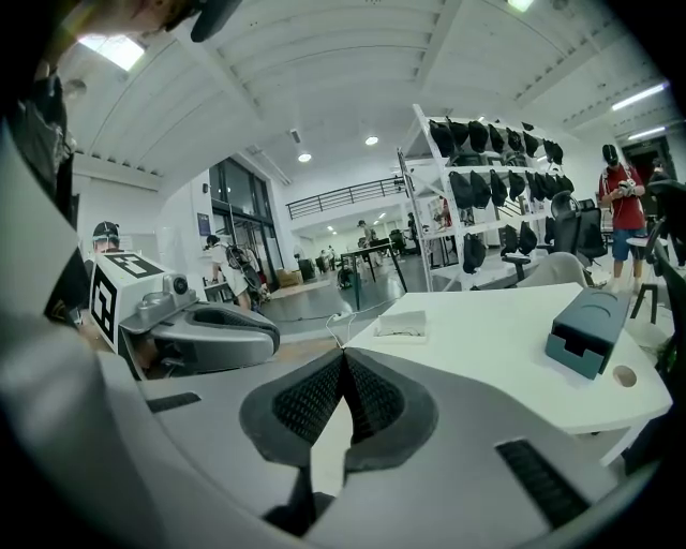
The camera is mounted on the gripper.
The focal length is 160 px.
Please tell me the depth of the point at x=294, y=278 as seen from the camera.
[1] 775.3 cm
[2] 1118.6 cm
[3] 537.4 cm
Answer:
3
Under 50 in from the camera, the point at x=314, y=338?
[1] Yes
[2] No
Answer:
2
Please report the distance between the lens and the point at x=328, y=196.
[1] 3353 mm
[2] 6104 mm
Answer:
2
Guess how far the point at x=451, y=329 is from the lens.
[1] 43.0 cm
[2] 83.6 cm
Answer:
1
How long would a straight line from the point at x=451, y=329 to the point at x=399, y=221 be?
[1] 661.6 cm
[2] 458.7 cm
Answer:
1
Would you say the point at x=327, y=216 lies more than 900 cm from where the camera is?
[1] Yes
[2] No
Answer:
2
